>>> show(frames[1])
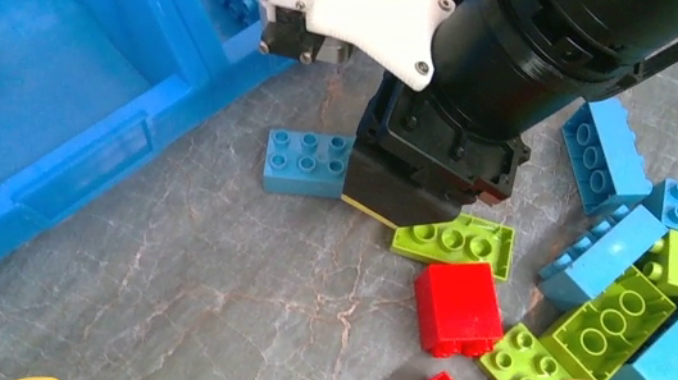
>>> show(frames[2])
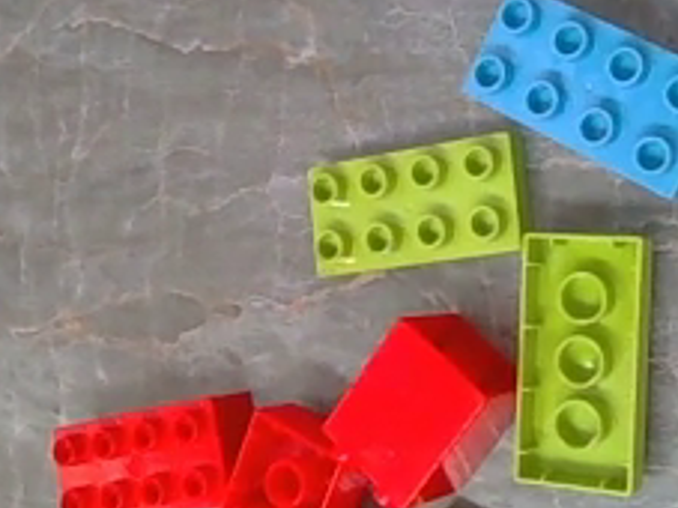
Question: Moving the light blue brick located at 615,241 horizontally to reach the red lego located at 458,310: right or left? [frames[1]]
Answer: left

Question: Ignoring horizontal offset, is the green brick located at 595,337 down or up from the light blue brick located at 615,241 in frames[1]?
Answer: down

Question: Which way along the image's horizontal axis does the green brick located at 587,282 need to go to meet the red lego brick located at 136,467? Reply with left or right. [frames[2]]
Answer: left

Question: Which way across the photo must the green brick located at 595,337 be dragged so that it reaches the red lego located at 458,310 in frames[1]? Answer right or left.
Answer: left

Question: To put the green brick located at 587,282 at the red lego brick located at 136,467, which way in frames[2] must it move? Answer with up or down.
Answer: down

